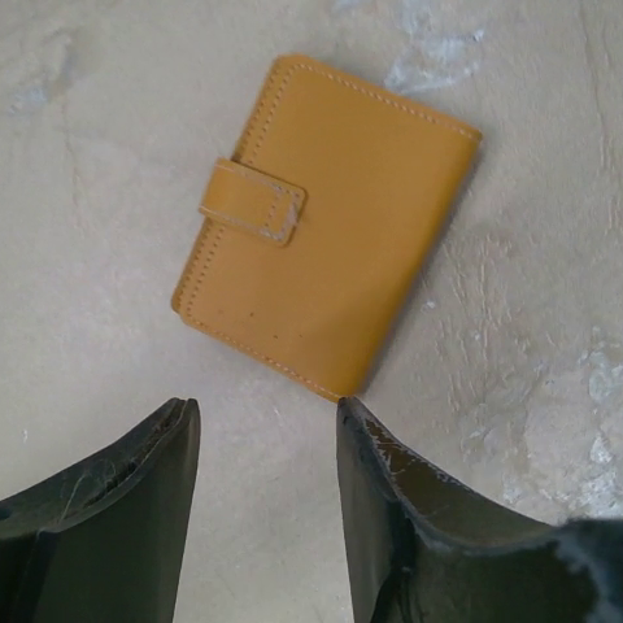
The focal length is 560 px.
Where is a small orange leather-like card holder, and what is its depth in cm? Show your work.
Position in the image: (334, 187)
Edge pixels: (249, 353), (381, 90)
Size in pixels = sqrt((381 - 249)^2 + (353 - 90)^2) = 294 px
True size: about 10.1 cm
Distance from the camera = focal length * true size / size in pixels = 560 * 10.1 / 294 = 19.2 cm
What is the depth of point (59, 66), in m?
0.24
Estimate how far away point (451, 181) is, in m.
0.18
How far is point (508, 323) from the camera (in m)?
0.19
